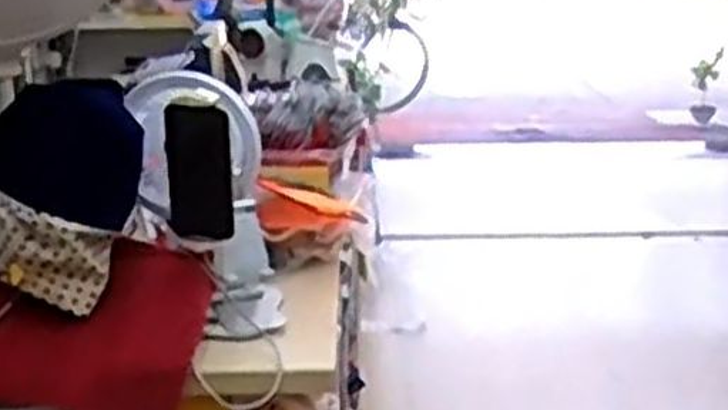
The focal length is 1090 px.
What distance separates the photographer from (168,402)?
3.761 feet

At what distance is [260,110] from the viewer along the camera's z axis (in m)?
1.679

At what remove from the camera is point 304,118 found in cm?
163.7

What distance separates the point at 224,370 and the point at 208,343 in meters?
0.055

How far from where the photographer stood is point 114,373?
44.78 inches

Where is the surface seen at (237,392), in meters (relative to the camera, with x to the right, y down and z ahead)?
(-0.133, 0.196, 1.145)

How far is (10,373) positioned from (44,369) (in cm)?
3.5

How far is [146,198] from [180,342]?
0.310 m

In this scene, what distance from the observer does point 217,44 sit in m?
1.760

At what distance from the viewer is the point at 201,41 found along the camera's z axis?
174.2cm

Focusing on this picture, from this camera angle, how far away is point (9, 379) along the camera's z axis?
1.130m

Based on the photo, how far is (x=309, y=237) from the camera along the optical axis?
142.5 cm

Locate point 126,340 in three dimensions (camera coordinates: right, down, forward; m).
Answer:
(-0.250, 0.143, 1.151)

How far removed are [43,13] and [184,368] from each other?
1.304ft

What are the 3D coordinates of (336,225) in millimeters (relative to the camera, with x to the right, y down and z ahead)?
(-36, 27, 1443)

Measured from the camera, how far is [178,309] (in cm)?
120.4
